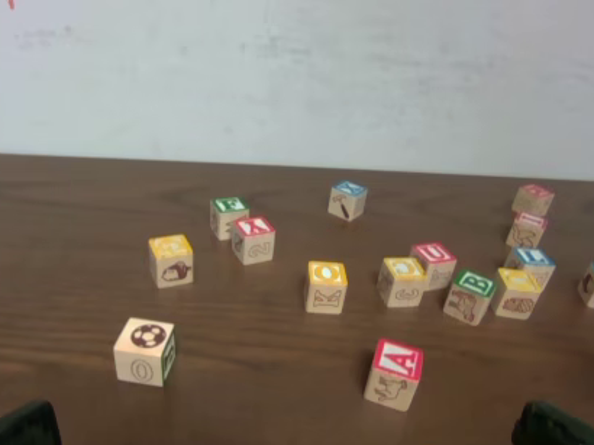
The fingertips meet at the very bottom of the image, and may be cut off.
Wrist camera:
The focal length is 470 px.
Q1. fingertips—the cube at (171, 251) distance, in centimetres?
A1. About 29.5 centimeters.

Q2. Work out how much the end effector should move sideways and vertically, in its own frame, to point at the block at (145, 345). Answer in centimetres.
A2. Left 8.4 centimeters, down 10.0 centimeters.

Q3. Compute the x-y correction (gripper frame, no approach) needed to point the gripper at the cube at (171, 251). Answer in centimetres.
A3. Left 8.8 centimeters, down 8.5 centimeters.

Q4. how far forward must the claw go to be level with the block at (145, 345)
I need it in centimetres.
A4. About 16.5 centimeters.

